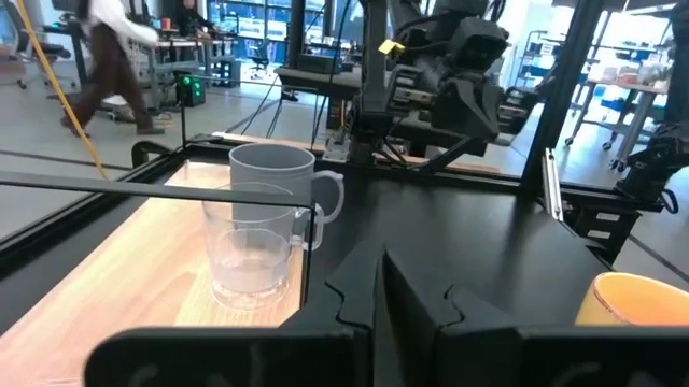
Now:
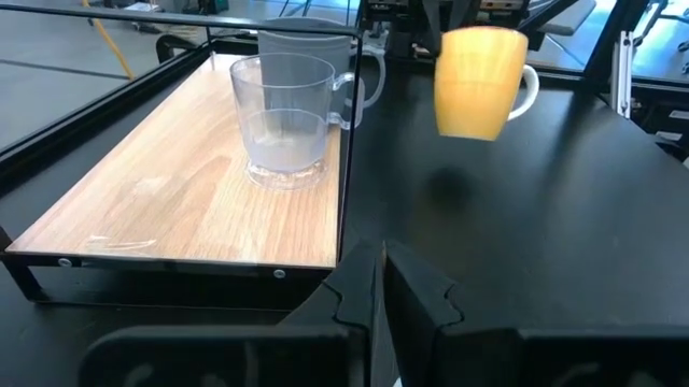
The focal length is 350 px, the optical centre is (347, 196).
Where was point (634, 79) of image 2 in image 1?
[563, 185]
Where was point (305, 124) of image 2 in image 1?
[269, 243]
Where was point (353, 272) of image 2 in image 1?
on the gripper
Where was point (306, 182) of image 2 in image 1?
[268, 301]
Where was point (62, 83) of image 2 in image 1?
[25, 169]
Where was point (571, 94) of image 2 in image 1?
[513, 198]
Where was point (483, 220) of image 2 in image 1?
hidden
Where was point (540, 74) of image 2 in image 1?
[487, 180]
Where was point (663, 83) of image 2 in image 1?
[586, 189]
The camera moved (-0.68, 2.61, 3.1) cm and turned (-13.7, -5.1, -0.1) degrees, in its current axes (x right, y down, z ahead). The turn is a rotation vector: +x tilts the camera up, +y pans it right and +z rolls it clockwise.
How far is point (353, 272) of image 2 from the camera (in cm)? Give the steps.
Match in image 1: it moves with the camera, so can't triangulate
Depth by eye ≈ 8.0 cm
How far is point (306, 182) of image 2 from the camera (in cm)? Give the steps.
Match in image 1: (268, 301)
Lens distortion: small
Without the rotation = (268, 301) rotated by (13.7, 5.1, 0.1) degrees = (303, 213)
Parallax in y = 213 - 182 = 31 px
Pixels from centre = 213 - 196 = 17 px
Depth = (focal length * move down - pixels from centre * move ahead) / parallax = (350 * 2.61 - 17 * 3.1) / 31 = (913.5 - 52.7) / 31 = 860.8 / 31 = 27.8 cm
